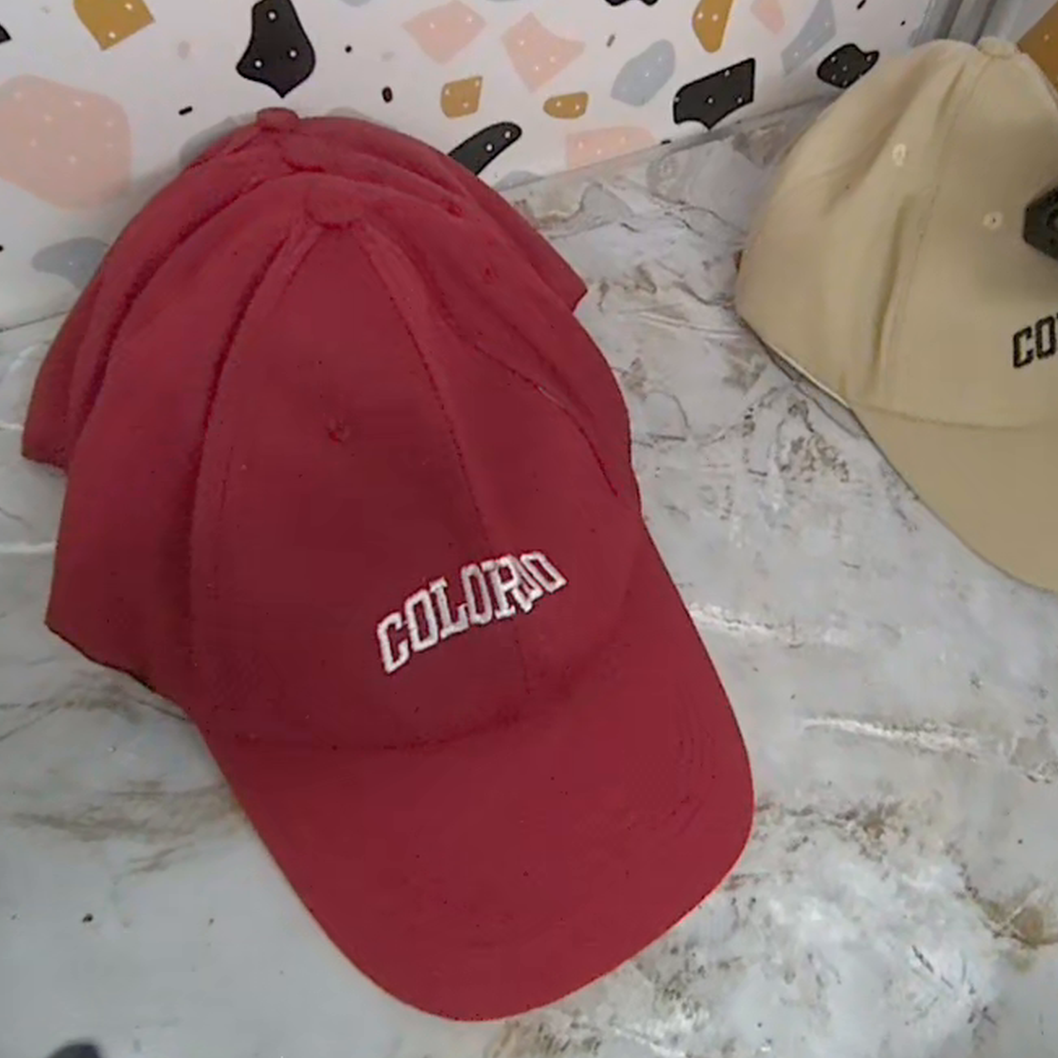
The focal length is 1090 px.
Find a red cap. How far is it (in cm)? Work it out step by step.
Location: (366, 537)
Edge pixels: (122, 237), (710, 893)
Span in pixels = √((710 − 122)² + (893 − 237)²) = 881 px
Physical span ≈ 26.8 cm
Depth = focal length × physical span ÷ span in pixels = 1090 × 26.8 ÷ 881 = 33.2 cm
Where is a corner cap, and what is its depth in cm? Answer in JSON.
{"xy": [938, 268], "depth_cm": 46.5}
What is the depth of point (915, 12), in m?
0.641
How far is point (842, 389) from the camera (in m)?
0.477
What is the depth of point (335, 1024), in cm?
31.7
